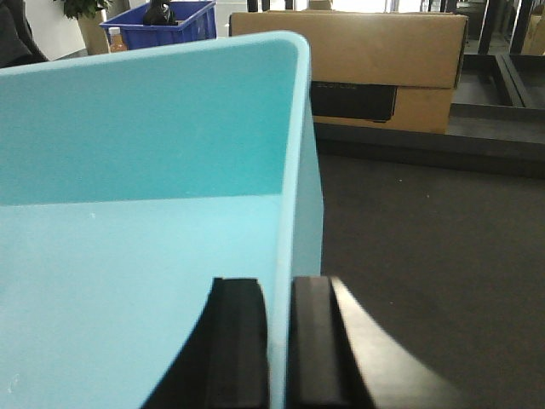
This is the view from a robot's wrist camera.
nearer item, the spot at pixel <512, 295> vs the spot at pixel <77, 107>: spot at pixel <77, 107>
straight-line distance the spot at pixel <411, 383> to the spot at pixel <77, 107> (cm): 23.3
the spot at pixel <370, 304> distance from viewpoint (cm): 60.7
